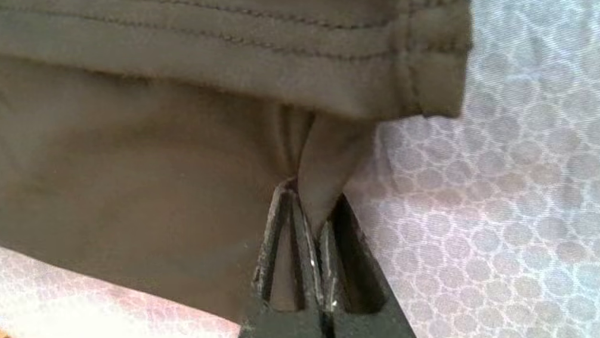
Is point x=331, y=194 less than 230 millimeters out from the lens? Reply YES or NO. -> YES
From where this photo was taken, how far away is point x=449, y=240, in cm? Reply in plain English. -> In camera coordinates, point x=449, y=240 has a depth of 11.6 centimeters.
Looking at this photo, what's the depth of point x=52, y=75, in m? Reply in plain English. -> Point x=52, y=75 has a depth from the camera of 0.137 meters.
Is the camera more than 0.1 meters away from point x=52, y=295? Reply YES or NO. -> YES
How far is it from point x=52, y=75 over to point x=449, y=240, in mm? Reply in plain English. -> The estimated distance from point x=449, y=240 to point x=52, y=75 is 148 millimeters.
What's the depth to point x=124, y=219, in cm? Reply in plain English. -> Measured from the camera, point x=124, y=219 is 14.9 centimeters away.
